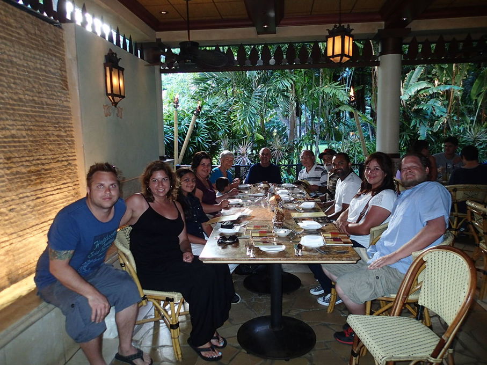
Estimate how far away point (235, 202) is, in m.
3.612
